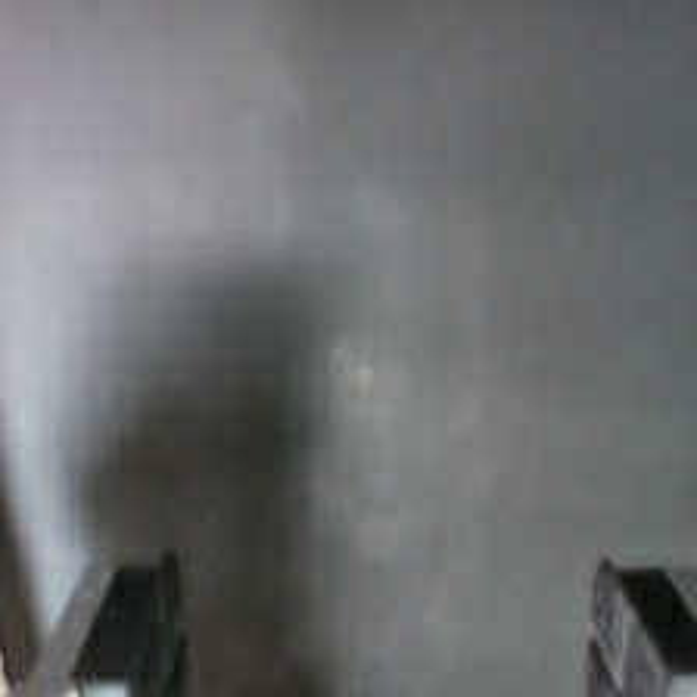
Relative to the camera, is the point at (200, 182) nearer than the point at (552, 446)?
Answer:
Yes
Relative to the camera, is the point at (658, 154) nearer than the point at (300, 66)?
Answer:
No
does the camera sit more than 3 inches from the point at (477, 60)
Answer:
Yes
